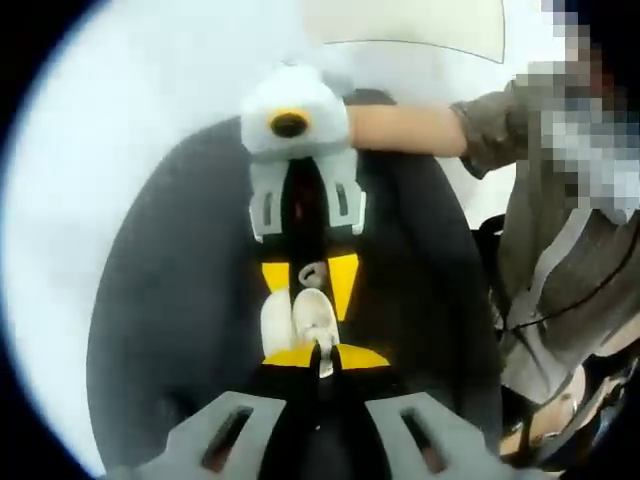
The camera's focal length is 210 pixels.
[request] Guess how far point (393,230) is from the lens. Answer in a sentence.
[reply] Measured from the camera, point (393,230) is 20.7 centimetres away.
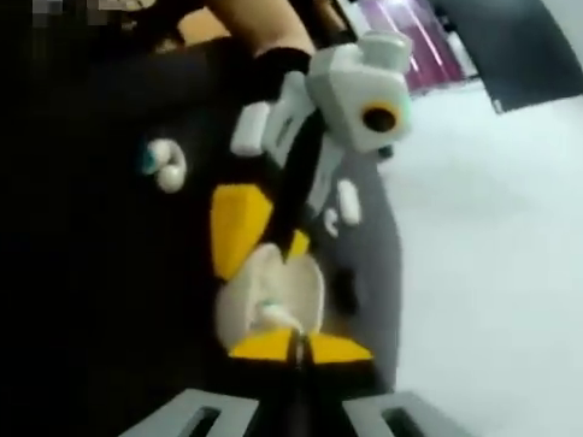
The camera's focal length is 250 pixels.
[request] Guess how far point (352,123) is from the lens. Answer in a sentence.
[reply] Measured from the camera, point (352,123) is 16.6 centimetres away.
